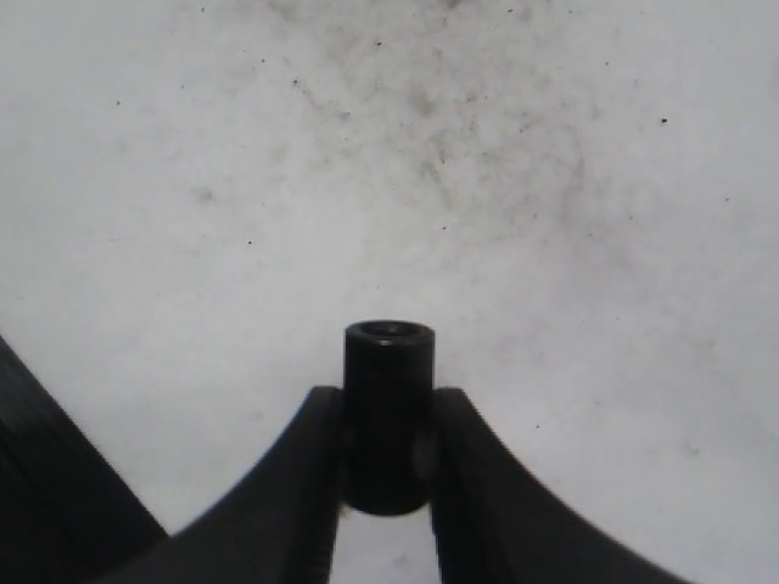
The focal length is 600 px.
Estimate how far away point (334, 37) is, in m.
0.34
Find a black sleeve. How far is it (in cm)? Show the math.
Location: (387, 366)
Edges: (388, 320), (390, 515)
Size in pixels = sqrt((390 - 388)**2 + (515 - 320)**2) = 195 px
True size ~ 3.6 cm
Distance from the camera = focal length * true size / size in pixels = 600 * 3.6 / 195 = 11.1 cm
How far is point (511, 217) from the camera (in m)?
0.35
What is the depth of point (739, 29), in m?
0.39
